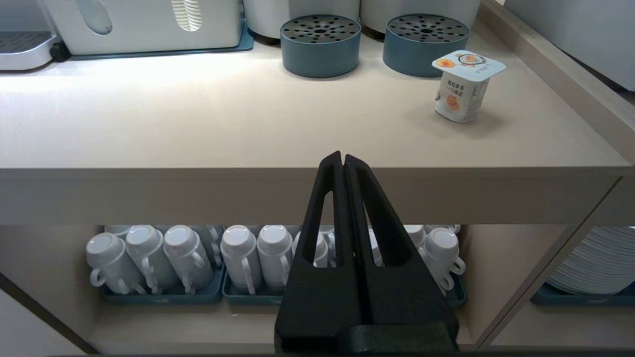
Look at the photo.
Checking: how far is the spot at pixel [121, 131] from the cup at [464, 87] (cm)? Return JSON.

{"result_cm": 39.8}

Checking: how far is the spot at pixel [152, 250] from the spot at pixel [191, 34] (cm)? Return JSON.

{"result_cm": 42.9}

Checking: how far is the spot at pixel [338, 41] from the spot at pixel [533, 212] (cm)? Return JSON.

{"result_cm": 33.0}

Checking: how far is the spot at pixel [254, 82] from the spot at pixel [78, 119] (cm)? Return JSON.

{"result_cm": 22.9}

How much depth separates the spot at pixel [121, 131] from the spot at pixel [191, 34] (cm)? Return JSON.

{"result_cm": 15.0}

Let me know the depth of the spot at pixel [533, 212]. I need it in cm. Return JSON.

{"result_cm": 40.7}

